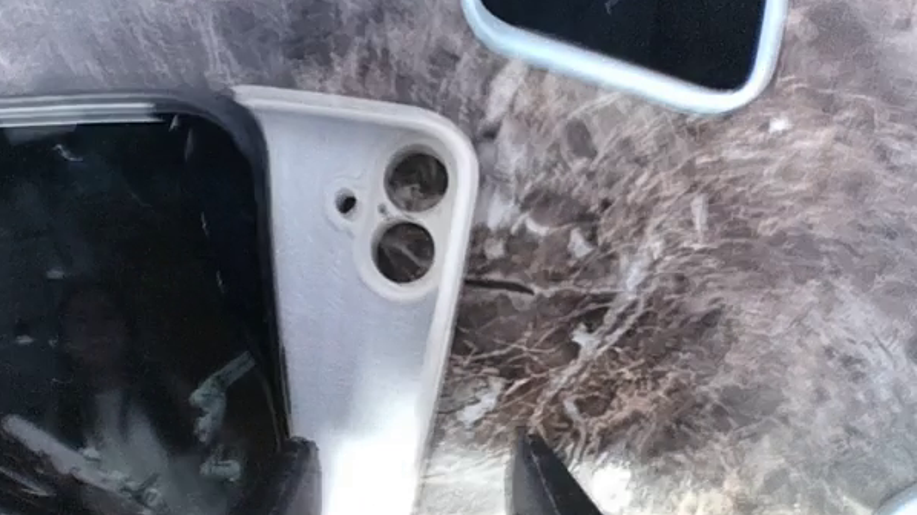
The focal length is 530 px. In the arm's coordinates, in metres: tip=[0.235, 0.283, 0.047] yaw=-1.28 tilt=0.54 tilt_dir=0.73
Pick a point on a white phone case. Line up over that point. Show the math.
White phone case: pixel (367, 339)
Spot straight below the gripper: (449, 400)
Offset right in the picture ≈ -0.021 m
Offset up in the picture ≈ 0.016 m
Picture right, in the arm's axes = (cos(yaw), sin(yaw)) = (cos(-1.28), sin(-1.28)) = (0.287, -0.958)
Picture up, in the arm's axes = (-sin(yaw), cos(yaw)) = (0.958, 0.287)
Move = offset right × picture right + offset up × picture up = -0.021 × (0.287, -0.958) + 0.016 × (0.958, 0.287) = (0.009, 0.025) m
Goal = tip + move = (0.235, 0.283) + (0.009, 0.025) = (0.244, 0.308) m
Length of the move = √(0.009² + 0.025²) = 0.027 m
Lined up to begin with (within 0.02 m)? 0.027 ≥ 0.02, so no
